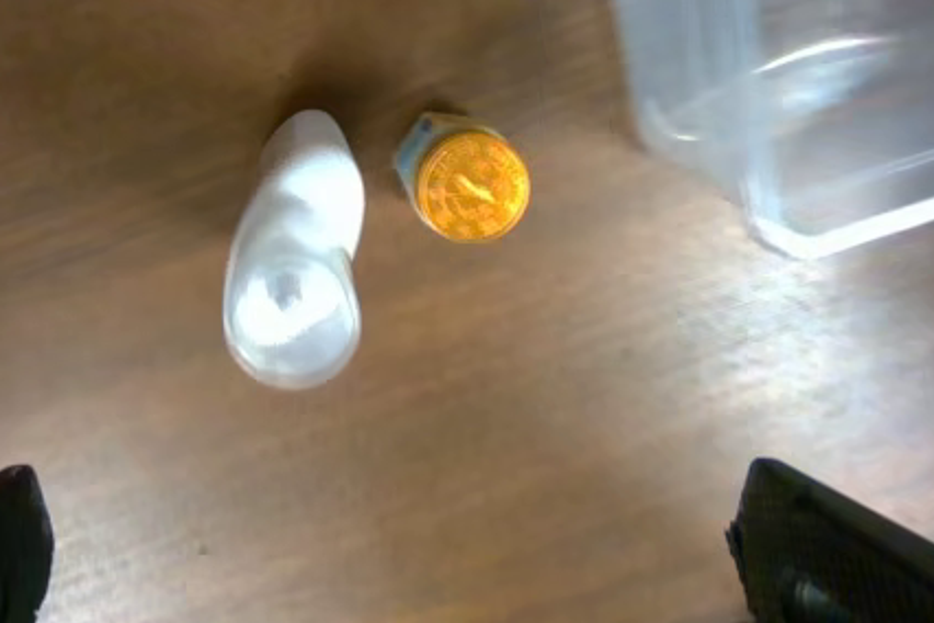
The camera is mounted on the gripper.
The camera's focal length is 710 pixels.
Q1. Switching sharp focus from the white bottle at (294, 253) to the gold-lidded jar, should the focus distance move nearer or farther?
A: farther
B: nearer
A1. A

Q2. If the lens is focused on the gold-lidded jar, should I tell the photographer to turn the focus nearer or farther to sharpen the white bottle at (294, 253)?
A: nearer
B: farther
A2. A

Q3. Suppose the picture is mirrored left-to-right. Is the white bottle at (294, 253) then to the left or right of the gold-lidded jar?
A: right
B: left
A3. A

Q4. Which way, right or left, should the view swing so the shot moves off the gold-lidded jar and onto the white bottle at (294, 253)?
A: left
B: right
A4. A

